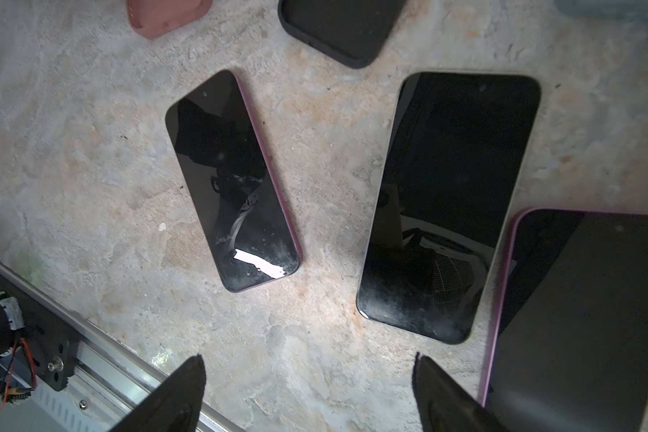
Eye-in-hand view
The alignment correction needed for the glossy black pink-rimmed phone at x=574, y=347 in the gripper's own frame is 6 inches right and 1 inch down.
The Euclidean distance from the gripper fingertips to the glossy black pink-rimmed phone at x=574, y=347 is 6 inches.
